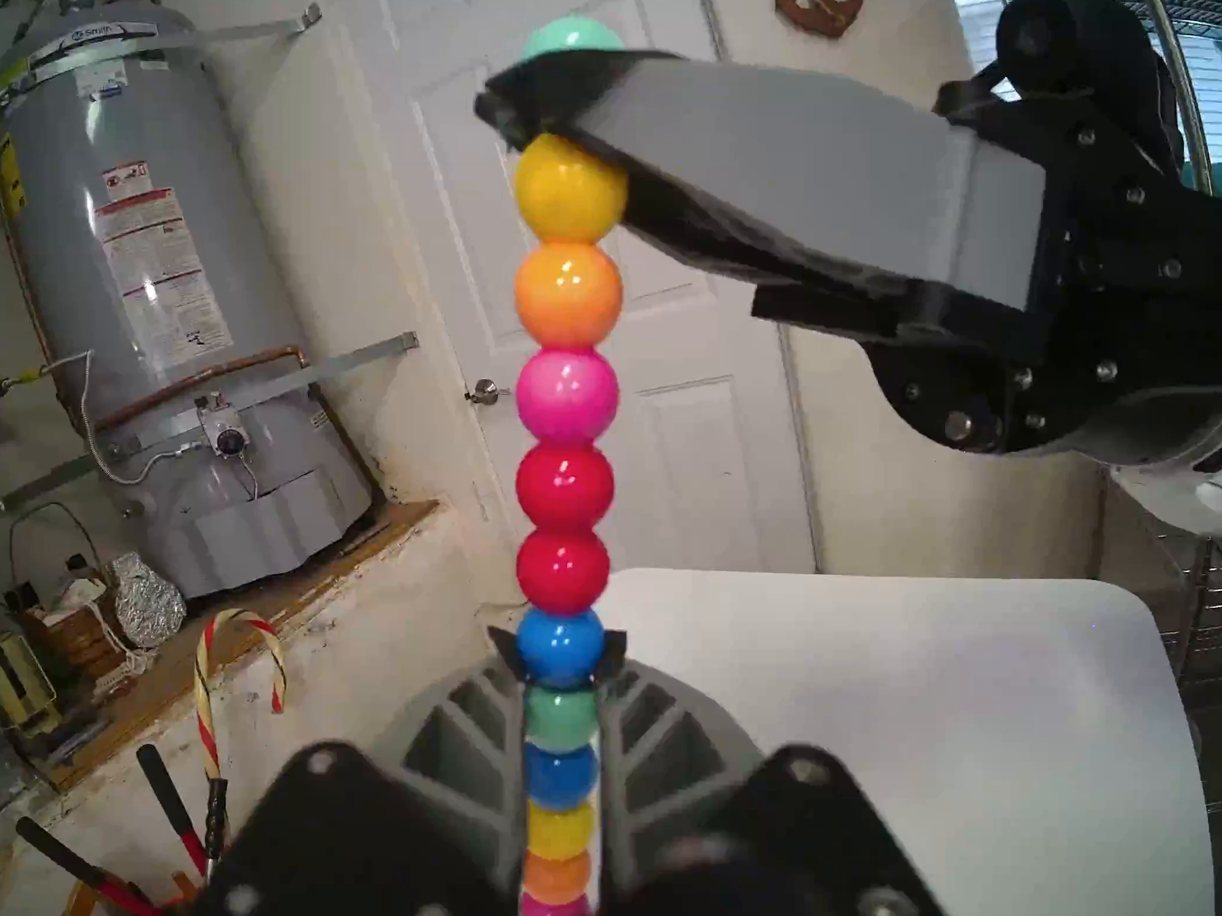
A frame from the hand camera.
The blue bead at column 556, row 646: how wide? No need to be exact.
0.02 meters
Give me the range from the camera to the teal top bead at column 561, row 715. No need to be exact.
0.12 meters
